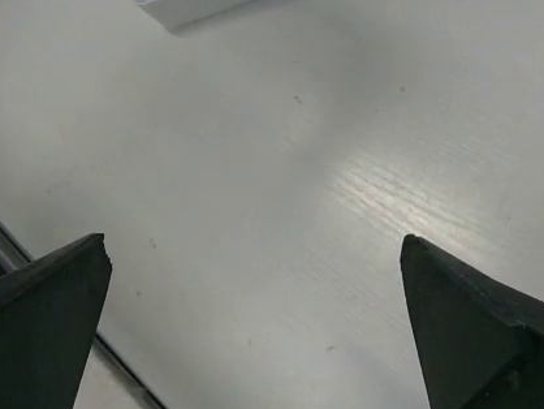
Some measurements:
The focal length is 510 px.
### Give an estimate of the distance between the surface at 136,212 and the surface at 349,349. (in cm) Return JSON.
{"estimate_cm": 20.3}

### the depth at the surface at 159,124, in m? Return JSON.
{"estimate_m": 0.427}

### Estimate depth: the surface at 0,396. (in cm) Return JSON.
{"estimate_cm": 9.4}

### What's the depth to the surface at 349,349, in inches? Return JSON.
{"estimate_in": 12.8}

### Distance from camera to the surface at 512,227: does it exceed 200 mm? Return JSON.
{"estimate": true}

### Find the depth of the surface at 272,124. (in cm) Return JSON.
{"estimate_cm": 38.1}

